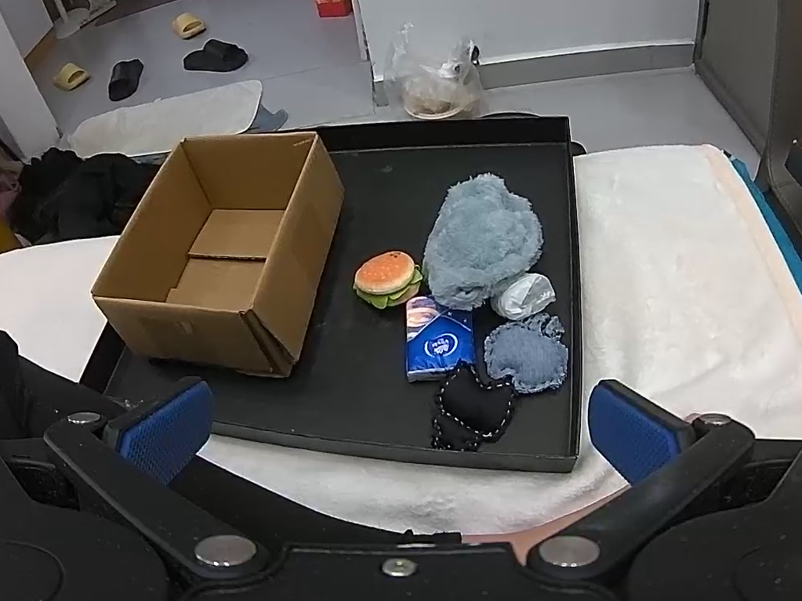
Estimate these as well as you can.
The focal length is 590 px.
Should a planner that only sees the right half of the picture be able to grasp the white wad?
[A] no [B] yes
B
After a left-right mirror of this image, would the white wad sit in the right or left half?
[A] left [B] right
A
